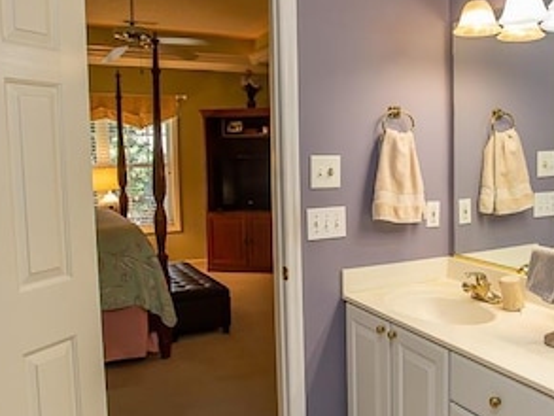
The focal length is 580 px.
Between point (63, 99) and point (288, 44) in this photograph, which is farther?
point (288, 44)

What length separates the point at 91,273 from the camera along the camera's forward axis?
204 cm

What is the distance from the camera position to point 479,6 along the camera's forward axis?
2.04 m

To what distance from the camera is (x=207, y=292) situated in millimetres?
4658

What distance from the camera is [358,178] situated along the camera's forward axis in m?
2.44

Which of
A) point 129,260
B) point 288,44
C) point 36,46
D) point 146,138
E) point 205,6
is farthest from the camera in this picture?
point 146,138

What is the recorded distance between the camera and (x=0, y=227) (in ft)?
5.77

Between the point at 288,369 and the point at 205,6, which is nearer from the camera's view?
the point at 288,369

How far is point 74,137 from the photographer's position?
6.39ft

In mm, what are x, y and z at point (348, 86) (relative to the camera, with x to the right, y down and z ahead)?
(307, -505, 2388)

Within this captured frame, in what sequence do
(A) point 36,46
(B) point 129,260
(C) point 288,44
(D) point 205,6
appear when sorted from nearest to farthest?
(A) point 36,46 → (C) point 288,44 → (B) point 129,260 → (D) point 205,6

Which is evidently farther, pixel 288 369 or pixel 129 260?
pixel 129 260

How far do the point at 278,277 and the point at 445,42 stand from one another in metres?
1.27

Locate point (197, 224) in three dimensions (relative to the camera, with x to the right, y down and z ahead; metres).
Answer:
(-0.94, 0.20, 7.54)

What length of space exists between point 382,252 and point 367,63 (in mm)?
812

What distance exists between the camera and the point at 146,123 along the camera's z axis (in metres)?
7.13

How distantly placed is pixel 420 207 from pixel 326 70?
0.69 metres

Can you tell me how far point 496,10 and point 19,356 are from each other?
2.13 metres

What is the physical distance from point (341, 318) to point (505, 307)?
705 mm

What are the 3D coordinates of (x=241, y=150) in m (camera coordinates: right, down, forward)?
(-0.39, -0.69, 7.14)

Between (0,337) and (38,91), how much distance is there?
714 millimetres

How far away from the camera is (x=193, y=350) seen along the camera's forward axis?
14.2ft

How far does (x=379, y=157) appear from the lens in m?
2.44
